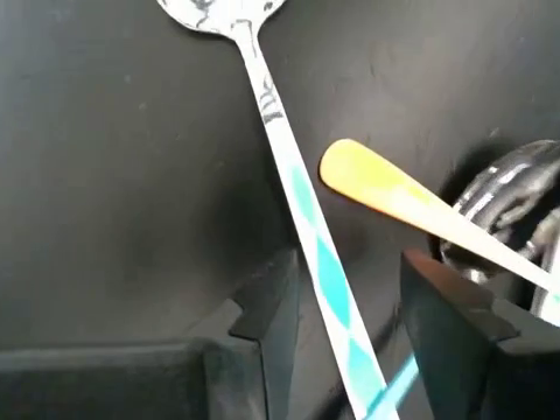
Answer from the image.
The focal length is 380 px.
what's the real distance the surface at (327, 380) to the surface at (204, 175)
8.1 cm
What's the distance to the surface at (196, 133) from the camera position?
11.8 cm
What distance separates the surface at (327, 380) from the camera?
13.0 cm
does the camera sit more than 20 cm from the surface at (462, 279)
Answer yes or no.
No
